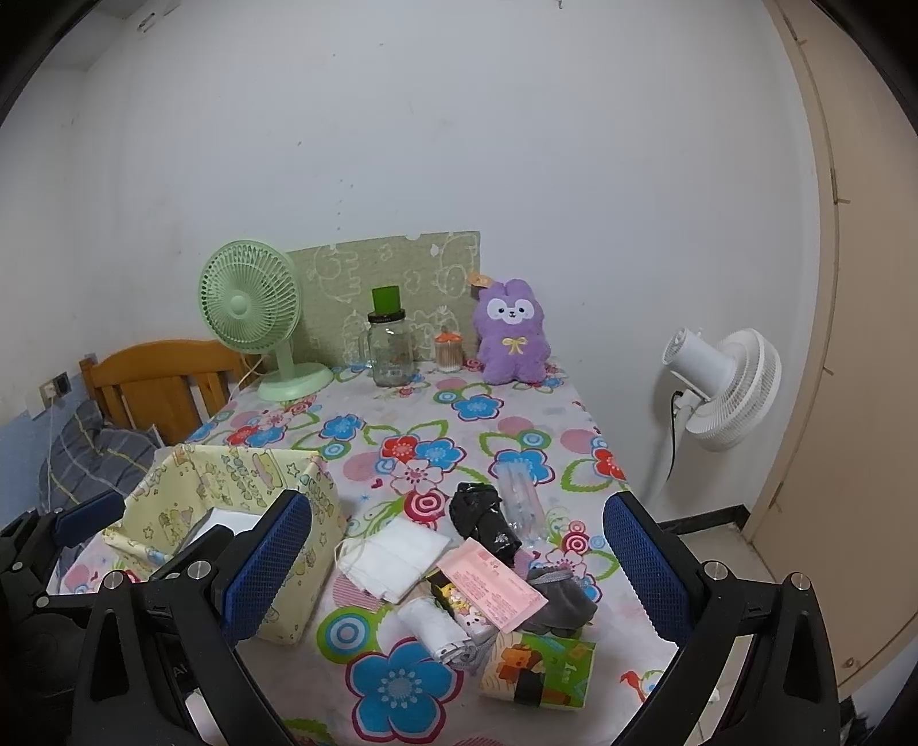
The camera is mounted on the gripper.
What's the purple plush toy's width? Reply in plain English.
About 122 mm.

Between the white floor fan at pixel column 731, row 379 and the flowered cloth at pixel column 358, row 679, how far is it? Reply in plain English.
Best guess: 786 mm.

Looking at this photo, what's the depth of the green desk fan at pixel column 250, row 299? Reply in plain English.
Its depth is about 520 mm.

Is the flowered cloth at pixel column 358, row 679 nearer the camera than the purple plush toy, or is it the reverse? Reply in plain English.
Going with the flowered cloth.

